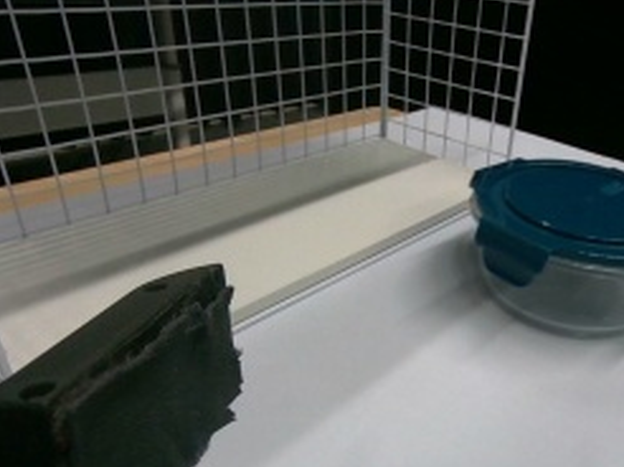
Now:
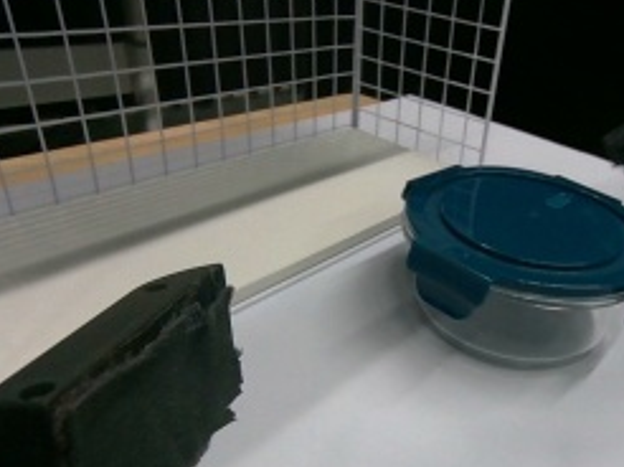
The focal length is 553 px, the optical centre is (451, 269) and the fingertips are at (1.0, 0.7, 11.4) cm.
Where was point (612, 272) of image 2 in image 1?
out of view
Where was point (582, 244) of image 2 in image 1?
out of view
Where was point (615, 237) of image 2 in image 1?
out of view
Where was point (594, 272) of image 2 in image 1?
out of view
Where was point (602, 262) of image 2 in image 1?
out of view
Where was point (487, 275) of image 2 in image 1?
[546, 246]
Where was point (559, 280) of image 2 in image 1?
[613, 253]
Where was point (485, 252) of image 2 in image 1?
[546, 229]
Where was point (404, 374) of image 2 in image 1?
[469, 342]
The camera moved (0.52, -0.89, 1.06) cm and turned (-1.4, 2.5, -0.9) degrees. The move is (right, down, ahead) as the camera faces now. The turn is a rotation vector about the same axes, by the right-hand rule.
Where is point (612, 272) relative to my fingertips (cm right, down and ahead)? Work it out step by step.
In image 1: out of view, so can't triangulate
Depth by eye: about 28.1 cm
Right of the camera = (x - centre x) * depth / focal length = (612 - 451) * 28.1 / 553 = 8.2 cm
Down from the camera = (y - centre y) * depth / focal length = (272 - 269) * 28.1 / 553 = 0.2 cm
From the fingertips = (right, down, depth) - fingertips = (8.2, 0.2, 28.1) - (1.0, 0.7, 11.4) = (7.2, -0.5, 16.7) cm
Between the fingers? no
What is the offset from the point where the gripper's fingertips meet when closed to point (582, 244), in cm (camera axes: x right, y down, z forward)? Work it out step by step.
In image 1: out of view, so can't triangulate
Depth by eye: about 29.9 cm
Right of the camera = (x - centre x) * depth / focal length = (582 - 451) * 29.9 / 553 = 7.1 cm
Down from the camera = (y - centre y) * depth / focal length = (244 - 269) * 29.9 / 553 = -1.4 cm
From the fingertips = (right, down, depth) - fingertips = (7.1, -1.4, 29.9) - (1.0, 0.7, 11.4) = (6.1, -2.1, 18.5) cm
Between the fingers? no
